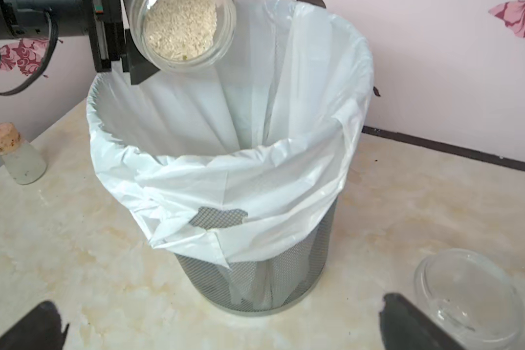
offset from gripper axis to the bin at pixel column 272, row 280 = Right by 52 millimetres, then down by 203 millimetres
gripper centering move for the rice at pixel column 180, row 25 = Left by 33 millimetres, then up by 43 millimetres
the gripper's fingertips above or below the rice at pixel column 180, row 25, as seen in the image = Below
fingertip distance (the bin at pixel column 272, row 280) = 280 millimetres
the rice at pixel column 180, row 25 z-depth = 251 millimetres
